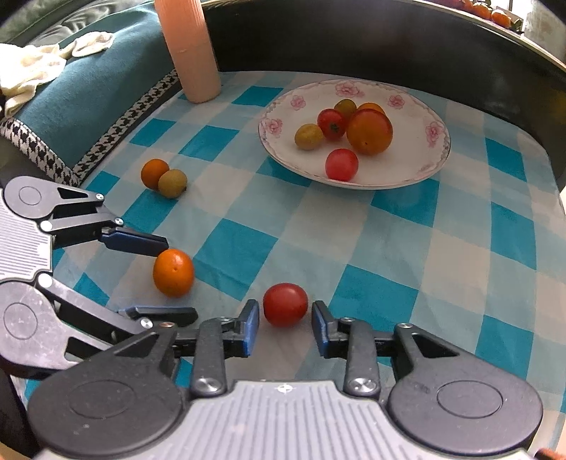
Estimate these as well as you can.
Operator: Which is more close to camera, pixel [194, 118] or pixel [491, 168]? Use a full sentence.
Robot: In the comparison between pixel [194, 118] and pixel [491, 168], the closer to the camera is pixel [491, 168].
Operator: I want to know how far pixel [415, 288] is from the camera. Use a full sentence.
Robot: The camera sees pixel [415, 288] at a depth of 166 mm.
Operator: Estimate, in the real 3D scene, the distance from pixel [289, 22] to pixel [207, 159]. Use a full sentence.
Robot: Going straight from pixel [289, 22] to pixel [207, 159] covers 233 mm.
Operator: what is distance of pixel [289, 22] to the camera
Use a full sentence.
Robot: From where the picture was taken, pixel [289, 22] is about 267 mm away.
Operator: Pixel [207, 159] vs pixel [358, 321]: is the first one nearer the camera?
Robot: no
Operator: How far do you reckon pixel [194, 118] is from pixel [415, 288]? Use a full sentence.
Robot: The real-world distance between pixel [194, 118] and pixel [415, 288] is approximately 334 mm.
